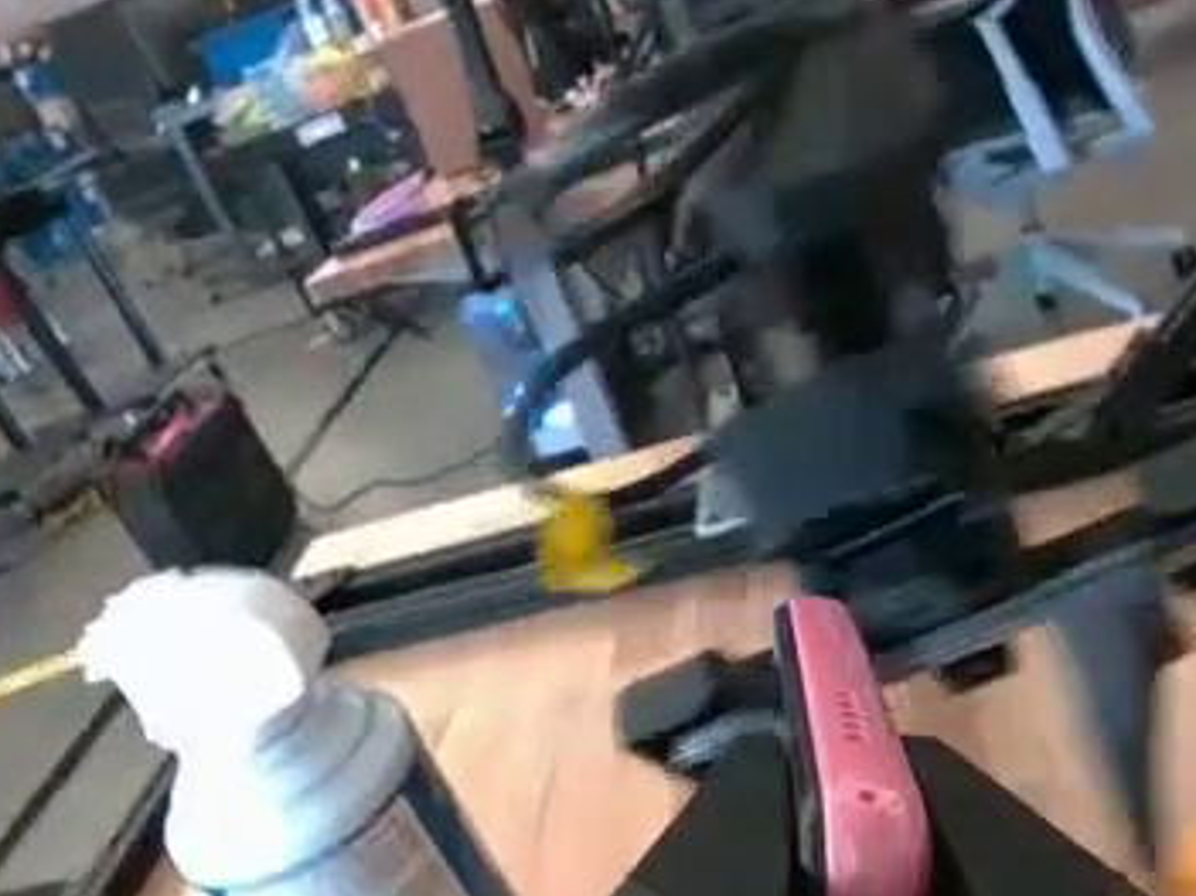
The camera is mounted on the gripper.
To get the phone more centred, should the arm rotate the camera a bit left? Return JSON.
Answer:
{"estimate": "no"}
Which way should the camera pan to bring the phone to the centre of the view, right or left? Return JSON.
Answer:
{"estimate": "right"}
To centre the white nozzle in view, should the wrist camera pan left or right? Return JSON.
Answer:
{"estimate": "left"}
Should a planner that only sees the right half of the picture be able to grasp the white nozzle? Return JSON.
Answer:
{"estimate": "no"}
